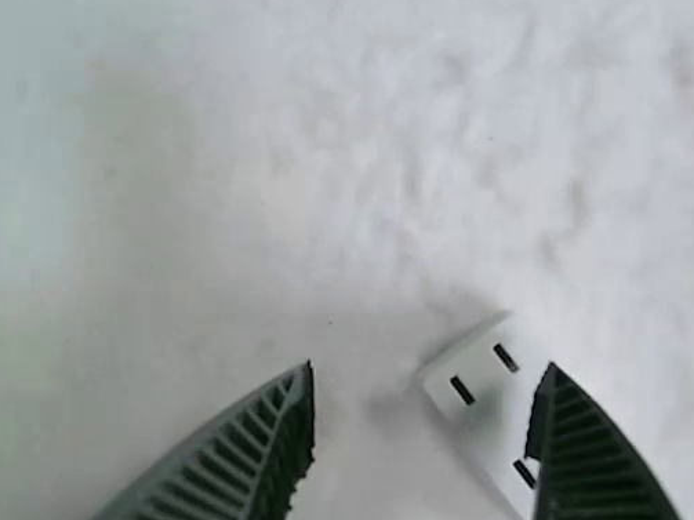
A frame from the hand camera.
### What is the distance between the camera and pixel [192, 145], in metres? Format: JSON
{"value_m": 0.189}

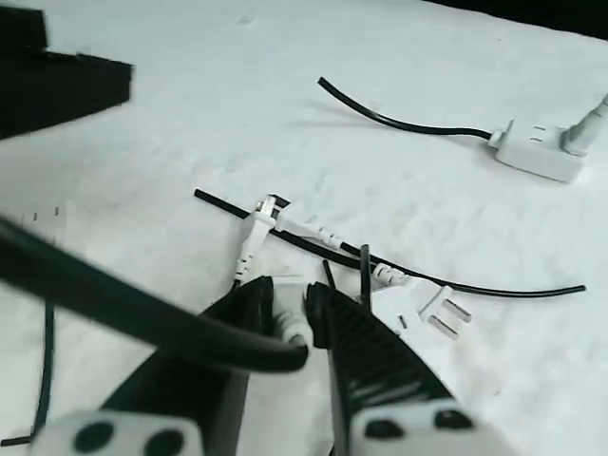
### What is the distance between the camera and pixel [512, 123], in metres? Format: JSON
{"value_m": 0.279}

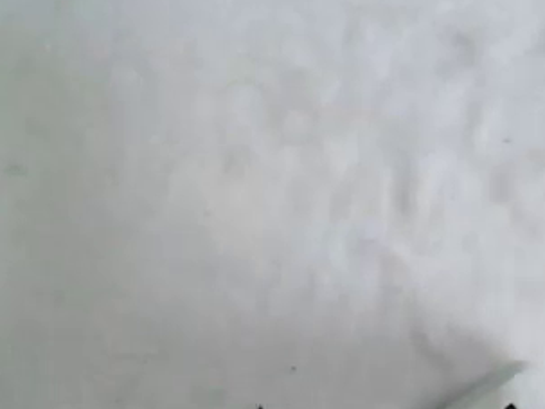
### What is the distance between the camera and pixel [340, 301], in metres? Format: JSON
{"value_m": 0.170}

